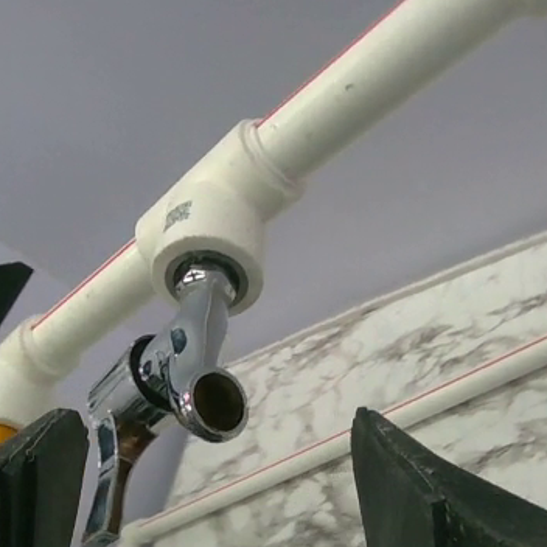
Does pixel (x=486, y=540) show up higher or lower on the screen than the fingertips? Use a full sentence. Pixel (x=486, y=540) is lower in the picture.
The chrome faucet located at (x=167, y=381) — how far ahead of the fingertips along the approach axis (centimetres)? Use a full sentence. Depth-wise, along the approach, the chrome faucet located at (x=167, y=381) lies in front of the fingers by 2.1 centimetres.
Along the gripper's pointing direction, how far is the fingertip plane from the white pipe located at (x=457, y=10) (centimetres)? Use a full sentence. Looking down the gripper's axis, the fingertips are behind the white pipe located at (x=457, y=10) by 9.5 centimetres.
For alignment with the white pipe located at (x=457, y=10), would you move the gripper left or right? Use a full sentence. To grasp the white pipe located at (x=457, y=10), the jaws have to slide right.
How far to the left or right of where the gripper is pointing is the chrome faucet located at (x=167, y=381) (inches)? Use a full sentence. The lateral shift required before the jaws line up with the chrome faucet located at (x=167, y=381) is 0.6 inches left.
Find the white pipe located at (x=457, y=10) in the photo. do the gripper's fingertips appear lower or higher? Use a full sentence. In the photo, the gripper's fingertips appear lower than the white pipe located at (x=457, y=10).
